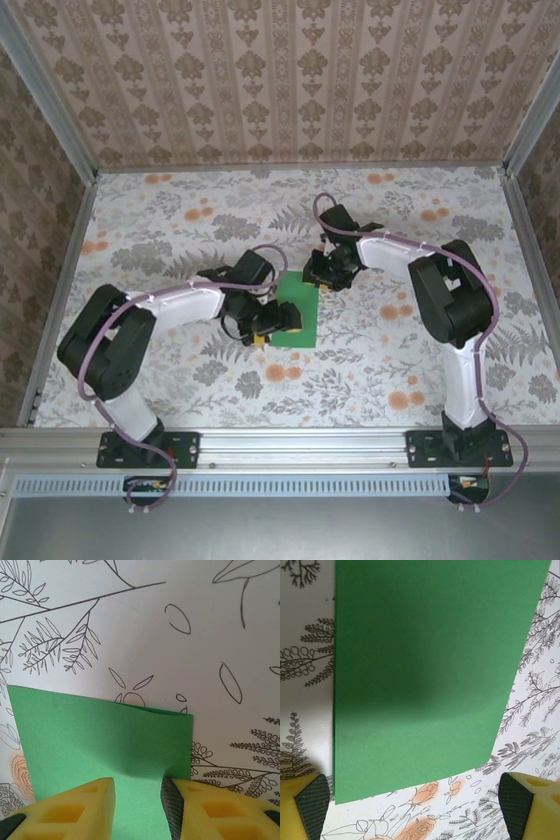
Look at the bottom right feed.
> Estimate the left/right move needed to align the gripper with the paper seen at <419, 671>. Report lengths in inches.
right: 0.1 in
> what depth is the paper seen at <419, 671> at
Report lengths in inches.
3.8 in
